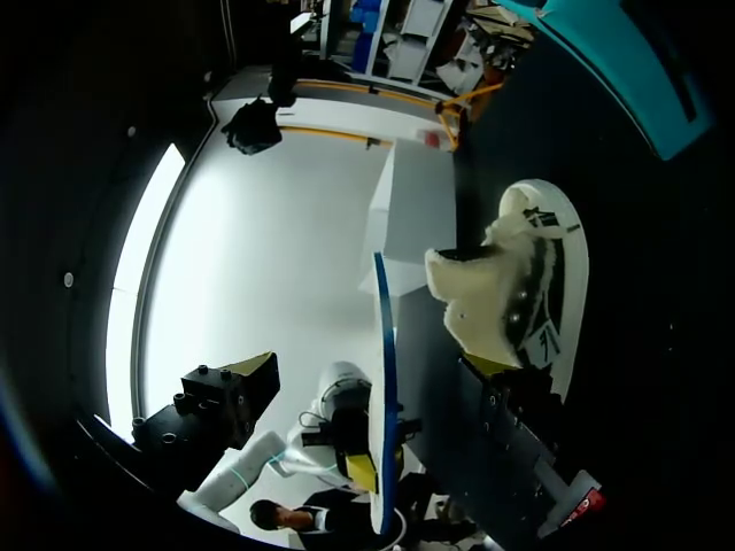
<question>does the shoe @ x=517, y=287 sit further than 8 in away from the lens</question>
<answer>no</answer>
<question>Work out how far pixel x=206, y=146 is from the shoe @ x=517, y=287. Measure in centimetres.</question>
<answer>258.7 cm</answer>
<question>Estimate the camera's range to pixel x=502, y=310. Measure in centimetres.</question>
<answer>14.7 cm</answer>
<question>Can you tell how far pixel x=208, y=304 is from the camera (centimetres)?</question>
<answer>143.4 cm</answer>
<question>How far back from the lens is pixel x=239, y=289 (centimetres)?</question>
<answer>149.2 cm</answer>
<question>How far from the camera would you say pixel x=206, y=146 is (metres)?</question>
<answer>1.719 m</answer>
